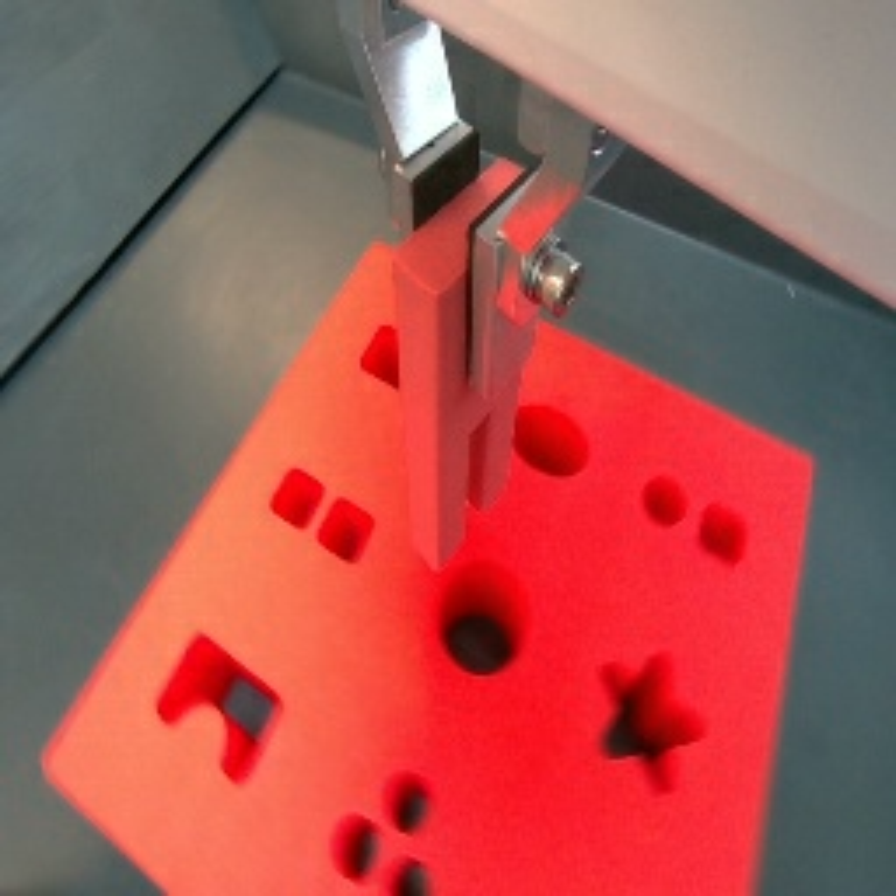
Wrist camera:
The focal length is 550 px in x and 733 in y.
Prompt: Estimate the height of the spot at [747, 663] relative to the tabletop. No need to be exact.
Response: approx. 5 centimeters

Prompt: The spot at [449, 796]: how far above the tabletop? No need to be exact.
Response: approx. 5 centimeters

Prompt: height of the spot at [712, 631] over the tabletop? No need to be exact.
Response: approx. 5 centimeters

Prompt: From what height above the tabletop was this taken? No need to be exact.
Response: approx. 26 centimeters

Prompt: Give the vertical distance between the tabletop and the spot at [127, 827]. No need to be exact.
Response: approx. 5 centimeters

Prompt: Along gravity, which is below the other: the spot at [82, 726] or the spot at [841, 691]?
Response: the spot at [841, 691]

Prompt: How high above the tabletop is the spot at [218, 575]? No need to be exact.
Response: approx. 5 centimeters

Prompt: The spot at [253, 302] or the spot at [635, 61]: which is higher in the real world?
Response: the spot at [635, 61]

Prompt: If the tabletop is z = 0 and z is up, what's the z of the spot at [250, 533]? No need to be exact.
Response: approx. 5 centimeters

